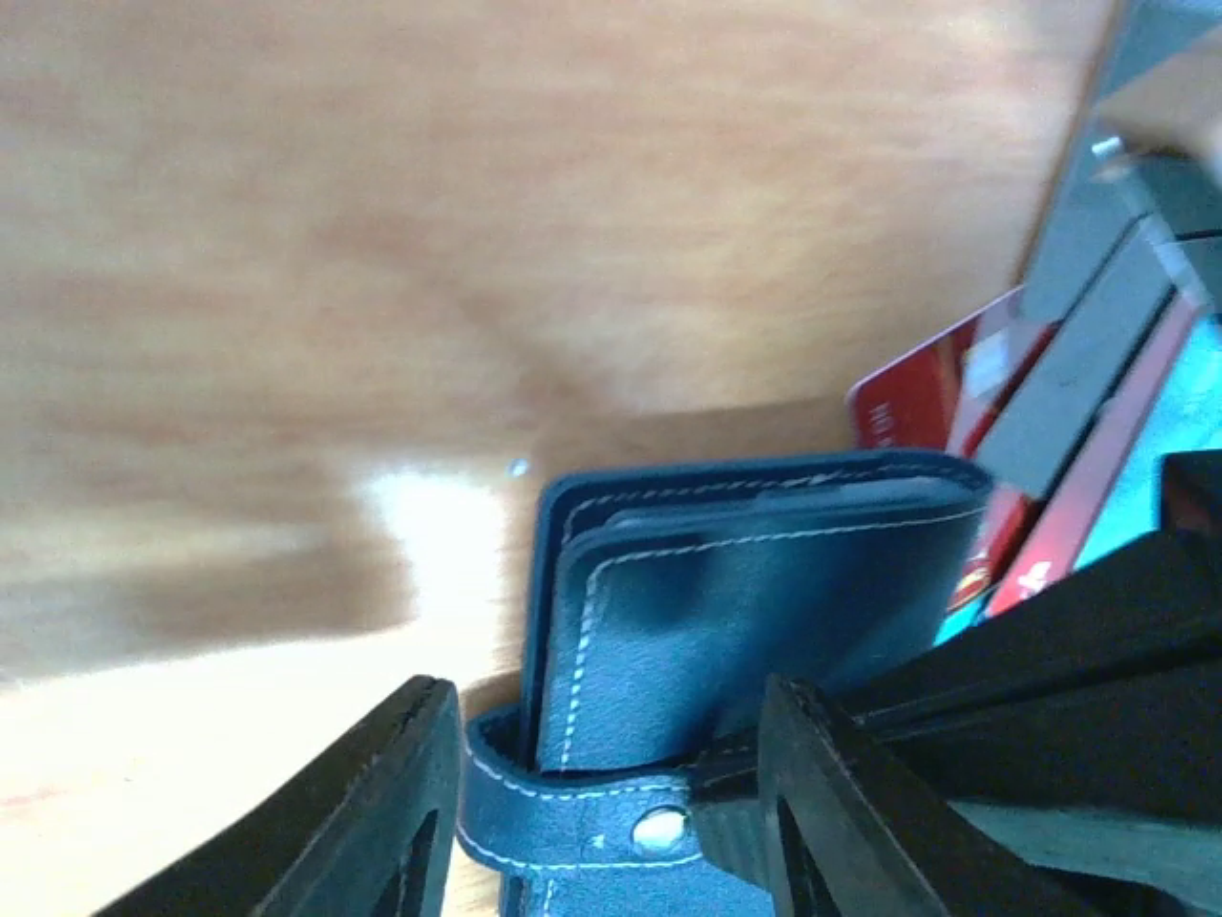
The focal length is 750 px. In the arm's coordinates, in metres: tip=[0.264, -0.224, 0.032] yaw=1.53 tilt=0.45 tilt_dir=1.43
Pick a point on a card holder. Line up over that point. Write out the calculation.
Card holder: pixel (690, 581)
Going straight down, the gripper lands at: (584, 674)
Gap right in the image ≈ 0.015 m
Gap up in the image ≈ 0.012 m
Image right, in the arm's axes = (cos(yaw), sin(yaw)) = (cos(1.53), sin(1.53)) = (0.041, 0.999)
Image up, in the arm's axes = (-sin(yaw), cos(yaw)) = (-0.999, 0.041)
Move = gap right × image right + gap up × image up = 0.015 × (0.041, 0.999) + 0.012 × (-0.999, 0.041) = (-0.011, 0.015) m
Target = tip + move = (0.264, -0.224) + (-0.011, 0.015) = (0.253, -0.209) m
Distance to move = √((-0.011)² + 0.015²) = 0.019 m
Already lined up (within 0.02 m)? 0.019 < 0.02, so yes
